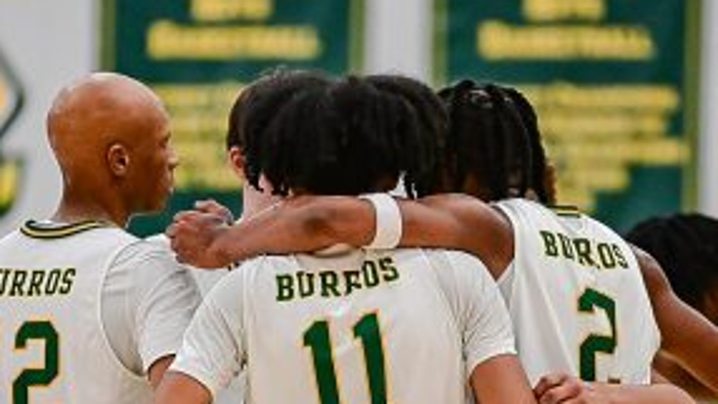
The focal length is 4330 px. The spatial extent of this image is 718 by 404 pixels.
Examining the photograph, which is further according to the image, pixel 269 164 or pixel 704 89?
pixel 704 89

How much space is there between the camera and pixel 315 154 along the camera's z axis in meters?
8.34

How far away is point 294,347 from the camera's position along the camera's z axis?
812 centimetres

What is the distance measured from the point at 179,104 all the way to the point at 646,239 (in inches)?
528

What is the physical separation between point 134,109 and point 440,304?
61.3 inches

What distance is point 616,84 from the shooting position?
79.4ft

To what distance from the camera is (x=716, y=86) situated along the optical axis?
2413cm

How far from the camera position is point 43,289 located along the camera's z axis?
929 centimetres

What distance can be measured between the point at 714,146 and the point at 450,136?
15.2m

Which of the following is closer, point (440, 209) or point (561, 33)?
point (440, 209)

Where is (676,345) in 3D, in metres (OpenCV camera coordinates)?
(0.69, 0.31, 9.35)

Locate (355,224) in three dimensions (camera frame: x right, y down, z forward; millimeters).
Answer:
(-7, 42, 8151)

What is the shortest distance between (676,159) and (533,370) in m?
15.6

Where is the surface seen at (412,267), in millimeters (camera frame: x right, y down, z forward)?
(103, 124, 8235)

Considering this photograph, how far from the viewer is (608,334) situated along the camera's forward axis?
28.7 ft

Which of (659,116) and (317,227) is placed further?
(659,116)

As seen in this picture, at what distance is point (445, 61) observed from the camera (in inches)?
960

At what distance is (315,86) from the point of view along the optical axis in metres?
8.38

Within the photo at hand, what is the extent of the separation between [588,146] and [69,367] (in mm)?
15137

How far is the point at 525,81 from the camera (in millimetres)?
24271

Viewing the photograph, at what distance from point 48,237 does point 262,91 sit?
3.28 feet
